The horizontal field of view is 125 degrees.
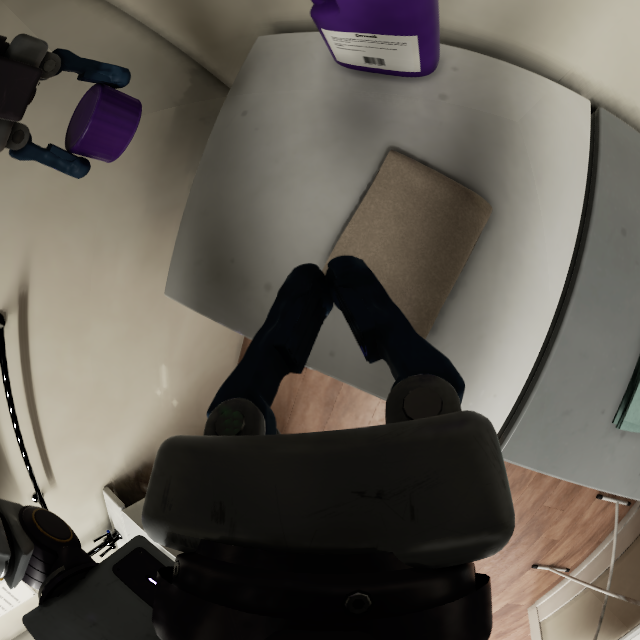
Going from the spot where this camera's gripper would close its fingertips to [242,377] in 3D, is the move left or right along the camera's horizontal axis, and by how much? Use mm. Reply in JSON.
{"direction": "left", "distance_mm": 28}

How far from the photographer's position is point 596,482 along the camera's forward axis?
10.72 inches

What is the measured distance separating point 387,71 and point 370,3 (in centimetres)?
13.5

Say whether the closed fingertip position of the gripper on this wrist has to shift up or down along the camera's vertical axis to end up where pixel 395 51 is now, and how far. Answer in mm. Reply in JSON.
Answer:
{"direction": "up", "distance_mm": 325}

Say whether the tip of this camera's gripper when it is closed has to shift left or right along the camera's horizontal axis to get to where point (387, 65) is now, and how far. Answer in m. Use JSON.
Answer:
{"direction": "right", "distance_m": 0.089}

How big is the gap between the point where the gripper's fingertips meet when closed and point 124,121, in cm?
19.0

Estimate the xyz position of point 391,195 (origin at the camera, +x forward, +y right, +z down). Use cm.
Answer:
(32.4, 8.6, -15.0)

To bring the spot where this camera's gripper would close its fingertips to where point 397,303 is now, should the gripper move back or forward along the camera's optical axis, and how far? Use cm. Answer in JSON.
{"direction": "forward", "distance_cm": 21.7}

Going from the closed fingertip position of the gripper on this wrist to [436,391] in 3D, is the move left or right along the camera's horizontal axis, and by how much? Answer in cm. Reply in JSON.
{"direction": "right", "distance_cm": 2.3}

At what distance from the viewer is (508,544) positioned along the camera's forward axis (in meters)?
1.088

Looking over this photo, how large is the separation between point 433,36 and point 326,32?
0.453 feet

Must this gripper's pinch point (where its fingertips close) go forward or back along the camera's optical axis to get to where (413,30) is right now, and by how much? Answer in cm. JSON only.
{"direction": "forward", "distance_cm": 8.5}

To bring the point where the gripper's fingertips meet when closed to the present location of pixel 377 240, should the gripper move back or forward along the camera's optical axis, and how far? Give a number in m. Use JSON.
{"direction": "forward", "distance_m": 0.216}

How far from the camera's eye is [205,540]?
3.8 centimetres

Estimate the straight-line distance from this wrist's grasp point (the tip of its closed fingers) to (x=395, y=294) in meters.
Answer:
0.234

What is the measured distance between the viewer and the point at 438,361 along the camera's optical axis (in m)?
0.071

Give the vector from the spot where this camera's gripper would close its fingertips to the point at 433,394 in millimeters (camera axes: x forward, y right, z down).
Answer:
(-59, 22, 34)

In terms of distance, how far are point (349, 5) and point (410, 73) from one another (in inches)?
5.60

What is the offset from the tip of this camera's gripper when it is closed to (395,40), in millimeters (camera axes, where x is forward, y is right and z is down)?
(110, 87, -322)

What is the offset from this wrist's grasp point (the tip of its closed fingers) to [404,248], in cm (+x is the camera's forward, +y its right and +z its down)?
(20.8, 9.6, -6.8)
